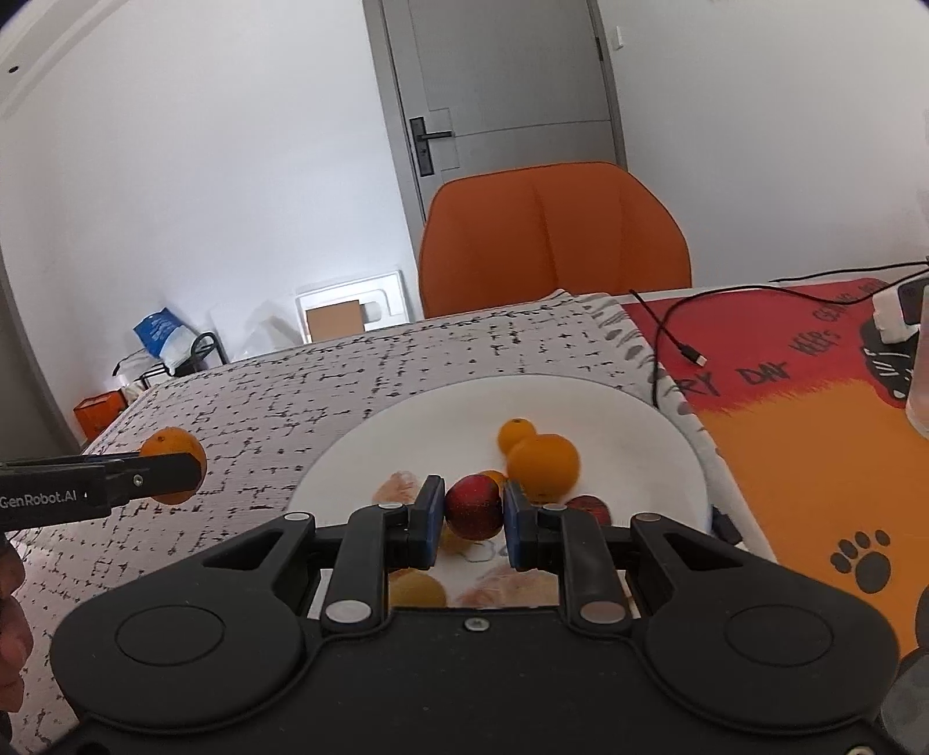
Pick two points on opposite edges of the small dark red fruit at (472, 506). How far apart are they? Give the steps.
Actual span: about 2.0 cm
Opposite edges: (469, 475), (477, 541)
Apparent span = sqrt((477 - 469)^2 + (541 - 475)^2) = 66 px
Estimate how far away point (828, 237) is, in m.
0.57
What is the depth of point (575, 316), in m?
0.43
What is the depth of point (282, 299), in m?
1.73
